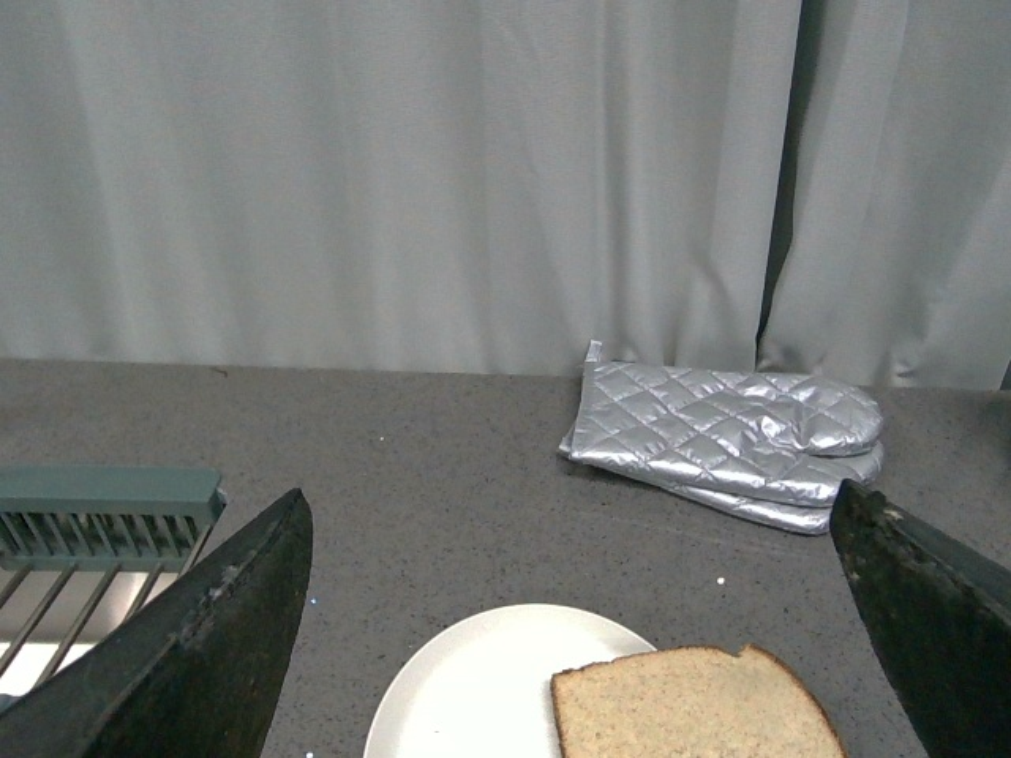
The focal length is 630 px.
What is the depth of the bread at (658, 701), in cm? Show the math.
True size: about 13.5 cm
Edge pixels: (553, 701), (815, 701)
Size in pixels = 815 - 553 = 262 px
Distance = focal length * true size / size in pixels = 630 * 13.5 / 262 = 32.5 cm
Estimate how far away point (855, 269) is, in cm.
59.1
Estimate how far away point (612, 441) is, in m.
0.505
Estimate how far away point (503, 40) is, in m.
0.485
